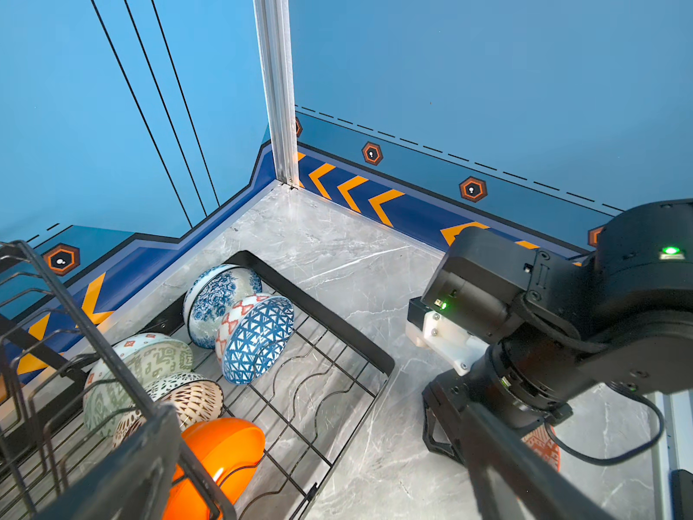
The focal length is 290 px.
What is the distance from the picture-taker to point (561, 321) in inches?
7.40

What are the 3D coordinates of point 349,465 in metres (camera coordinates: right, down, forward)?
(0.002, 0.229, 0.353)

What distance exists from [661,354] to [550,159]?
0.37 meters

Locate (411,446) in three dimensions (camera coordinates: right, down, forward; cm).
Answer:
(7.9, 21.5, 37.1)

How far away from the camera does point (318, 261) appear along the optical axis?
0.54m

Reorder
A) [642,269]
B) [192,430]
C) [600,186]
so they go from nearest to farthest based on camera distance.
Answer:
[642,269], [192,430], [600,186]

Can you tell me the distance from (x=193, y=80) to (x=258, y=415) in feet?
1.55

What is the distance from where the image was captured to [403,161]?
560 mm

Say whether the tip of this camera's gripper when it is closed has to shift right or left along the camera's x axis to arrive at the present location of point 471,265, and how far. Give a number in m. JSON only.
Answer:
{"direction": "right", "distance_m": 0.092}

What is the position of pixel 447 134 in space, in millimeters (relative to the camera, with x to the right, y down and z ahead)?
(162, -193, 490)

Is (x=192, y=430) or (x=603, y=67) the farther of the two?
(x=603, y=67)

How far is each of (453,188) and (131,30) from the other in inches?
20.76

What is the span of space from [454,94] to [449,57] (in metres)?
0.05

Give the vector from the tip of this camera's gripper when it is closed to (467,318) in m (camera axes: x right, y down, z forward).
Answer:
(0.098, -0.009, 0.131)

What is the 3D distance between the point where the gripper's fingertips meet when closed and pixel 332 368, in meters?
0.34

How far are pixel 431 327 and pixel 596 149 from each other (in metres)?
0.33

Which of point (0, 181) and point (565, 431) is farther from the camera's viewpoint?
point (565, 431)

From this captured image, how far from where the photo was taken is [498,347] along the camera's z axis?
9.89 inches

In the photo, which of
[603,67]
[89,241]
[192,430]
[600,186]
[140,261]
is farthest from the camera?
[140,261]

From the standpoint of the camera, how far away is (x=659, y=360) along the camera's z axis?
0.15 metres

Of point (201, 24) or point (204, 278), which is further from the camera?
point (201, 24)

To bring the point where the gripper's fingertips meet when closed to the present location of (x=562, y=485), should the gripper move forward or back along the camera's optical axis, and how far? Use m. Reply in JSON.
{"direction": "back", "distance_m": 0.026}

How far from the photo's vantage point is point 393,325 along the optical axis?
47.2 cm

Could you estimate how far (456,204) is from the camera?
0.56 meters

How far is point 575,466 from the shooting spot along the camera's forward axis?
1.234 feet

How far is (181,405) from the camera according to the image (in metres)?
0.29

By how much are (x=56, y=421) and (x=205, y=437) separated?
0.744 feet
